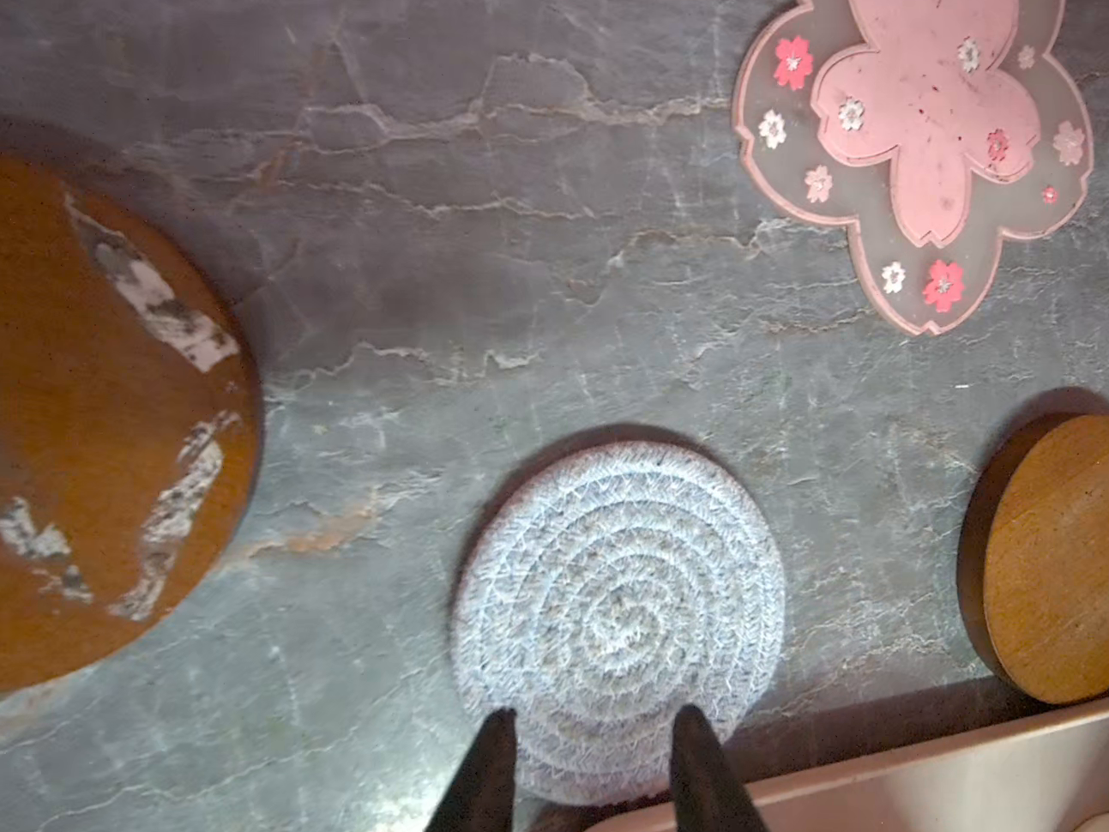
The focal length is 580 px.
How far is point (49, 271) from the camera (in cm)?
12.5
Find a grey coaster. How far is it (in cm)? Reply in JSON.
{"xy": [618, 617], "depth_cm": 18.0}
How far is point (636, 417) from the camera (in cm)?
18.0
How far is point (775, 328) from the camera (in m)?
0.193
